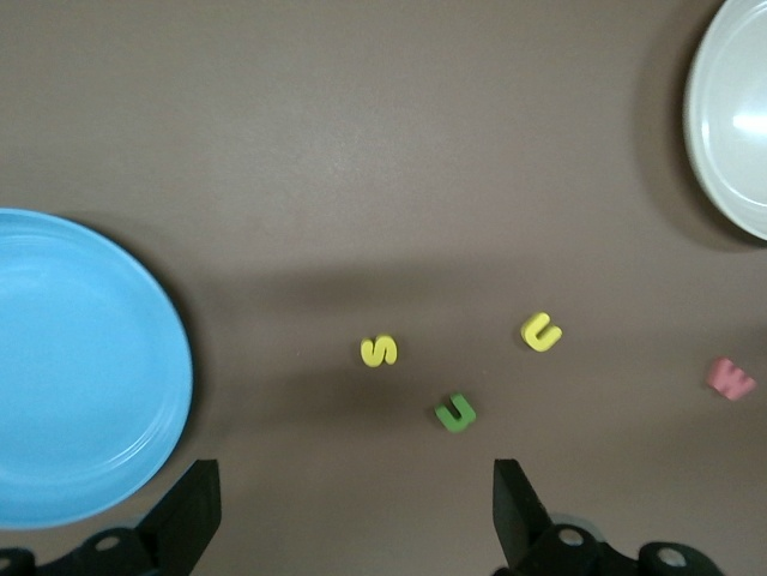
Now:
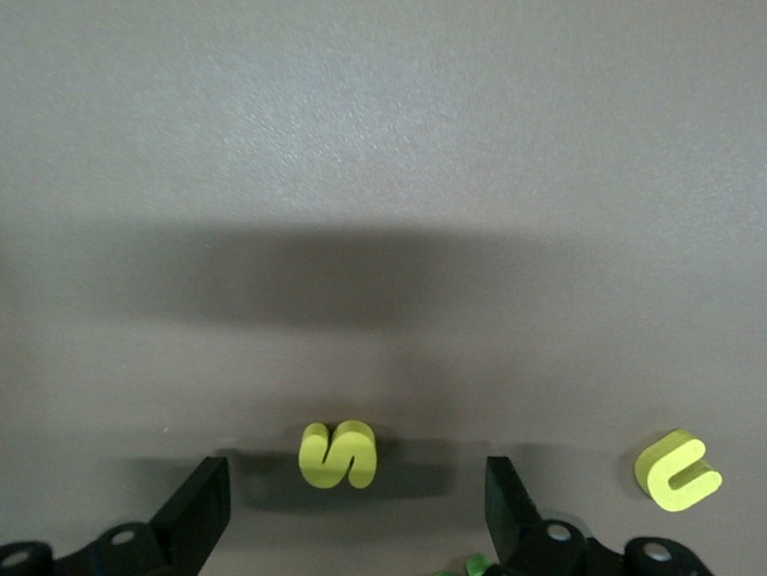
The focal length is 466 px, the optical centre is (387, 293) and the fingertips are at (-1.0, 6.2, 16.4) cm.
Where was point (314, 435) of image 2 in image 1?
[366, 342]
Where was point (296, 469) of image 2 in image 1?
[360, 363]
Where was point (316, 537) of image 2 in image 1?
[375, 394]
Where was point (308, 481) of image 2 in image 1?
[367, 364]
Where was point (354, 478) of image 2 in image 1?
[387, 359]
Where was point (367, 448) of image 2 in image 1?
[391, 344]
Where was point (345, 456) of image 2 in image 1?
[382, 349]
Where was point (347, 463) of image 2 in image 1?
[383, 352]
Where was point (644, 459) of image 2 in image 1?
[523, 328]
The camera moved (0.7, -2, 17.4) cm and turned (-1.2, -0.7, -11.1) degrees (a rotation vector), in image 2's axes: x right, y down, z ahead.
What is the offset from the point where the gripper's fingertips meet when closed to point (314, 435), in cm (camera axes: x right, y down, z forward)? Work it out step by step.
In image 1: (366, 342)
Lens distortion: small
With the camera's turn undone = (366, 342) rotated by (1.2, 0.7, 11.1) degrees = (364, 328)
Shift in y = 328 - 435 = -107 px
Pixels from centre = 328 - 293 = 35 px
Depth = (focal length · move down - pixels from centre · move ahead) / shift = (466 · (-2) - 35 · 17.4) / (-107) = (-932 - 609) / (-107) = -1541 / (-107) = 14.4 cm
Right of the camera = (x - centre x) · depth / focal length = (314 - 387) · 14.4 / 466 = -2.3 cm
Down from the camera = (y - centre y) · depth / focal length = (435 - 293) · 14.4 / 466 = 4.4 cm
From the fingertips = (right, down, depth) - fingertips = (-2.3, 4.4, 14.4) - (-1.0, 6.2, 16.4) = (-1.3, -1.8, -2.0) cm
If I closed now, would that point be between the fingertips? no
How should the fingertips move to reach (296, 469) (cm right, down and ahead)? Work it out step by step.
In image 1: (360, 363)
Lens distortion: small
With the camera's turn undone = (360, 363) rotated by (1.2, 0.7, 11.1) degrees = (354, 347)
Shift in y = 347 - 469 = -122 px
Pixels from centre = 347 - 293 = 54 px
Depth = (focal length · move down - pixels from centre · move ahead) / shift = (466 · (-2) - 54 · 17.4) / (-122) = (-932 - 939.6) / (-122) = -1871.6 / (-122) = 15.3 cm
Right of the camera = (x - centre x) · depth / focal length = (296 - 387) · 15.3 / 466 = -3.0 cm
Down from the camera = (y - centre y) · depth / focal length = (469 - 293) · 15.3 / 466 = 5.8 cm
From the fingertips = (right, down, depth) - fingertips = (-3.0, 5.8, 15.3) - (-1.0, 6.2, 16.4) = (-2.0, -0.4, -1.1) cm
If I closed now, would that point be between the fingertips? yes
